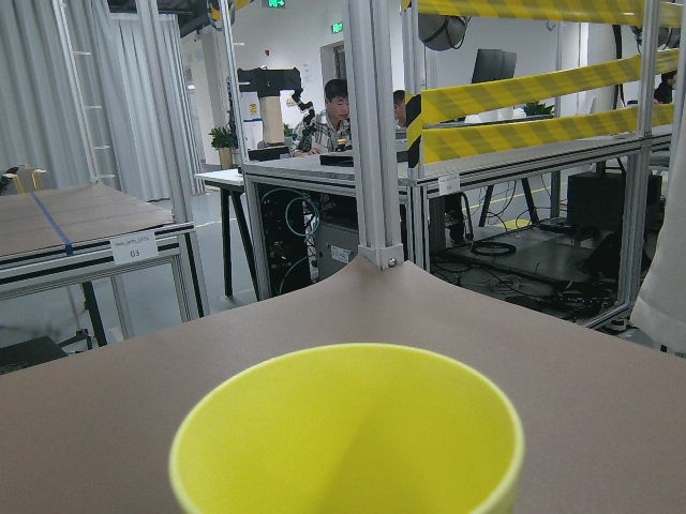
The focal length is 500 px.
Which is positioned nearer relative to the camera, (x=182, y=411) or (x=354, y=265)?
(x=182, y=411)

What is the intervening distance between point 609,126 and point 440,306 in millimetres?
1687

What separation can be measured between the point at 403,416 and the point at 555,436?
0.140 m

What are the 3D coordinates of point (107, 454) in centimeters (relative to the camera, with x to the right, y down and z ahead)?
(-13.0, 10.8, 27.4)

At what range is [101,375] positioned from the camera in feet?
1.182

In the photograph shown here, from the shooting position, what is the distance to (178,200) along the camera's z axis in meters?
0.982

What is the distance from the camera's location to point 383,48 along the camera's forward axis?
0.487m

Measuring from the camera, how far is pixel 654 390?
287 millimetres

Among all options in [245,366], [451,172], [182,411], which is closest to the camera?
[182,411]

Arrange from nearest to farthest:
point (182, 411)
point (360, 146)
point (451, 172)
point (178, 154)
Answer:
point (182, 411), point (360, 146), point (178, 154), point (451, 172)

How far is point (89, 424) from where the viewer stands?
0.302 meters

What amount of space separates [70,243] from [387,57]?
2.253 ft

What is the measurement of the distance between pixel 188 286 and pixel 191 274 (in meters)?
0.025

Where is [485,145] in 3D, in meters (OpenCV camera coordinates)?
(0.417, -0.335, 1.461)

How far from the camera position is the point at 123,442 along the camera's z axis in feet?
0.926

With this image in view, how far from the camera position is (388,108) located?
0.502 m

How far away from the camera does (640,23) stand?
181.6cm

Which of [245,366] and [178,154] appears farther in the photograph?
[178,154]

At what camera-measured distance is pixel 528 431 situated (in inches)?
10.33

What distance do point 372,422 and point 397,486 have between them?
0.022 meters

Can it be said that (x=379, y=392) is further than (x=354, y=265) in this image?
No

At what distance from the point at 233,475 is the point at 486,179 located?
1.414m

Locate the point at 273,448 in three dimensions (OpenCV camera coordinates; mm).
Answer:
(-21, 57, 150)
